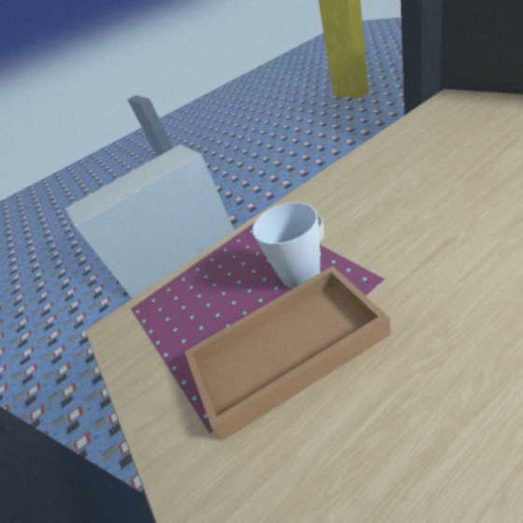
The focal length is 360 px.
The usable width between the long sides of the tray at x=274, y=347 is 102 millimeters.
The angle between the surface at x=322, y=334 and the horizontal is 0°.
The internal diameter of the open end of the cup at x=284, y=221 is 90 millimeters.
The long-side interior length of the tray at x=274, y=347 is 220 millimeters.
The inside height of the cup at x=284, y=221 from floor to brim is 99 millimeters.
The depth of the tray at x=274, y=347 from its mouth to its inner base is 26 millimeters.
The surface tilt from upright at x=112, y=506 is 0°.
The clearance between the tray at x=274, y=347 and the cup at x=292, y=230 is 14 millimeters.
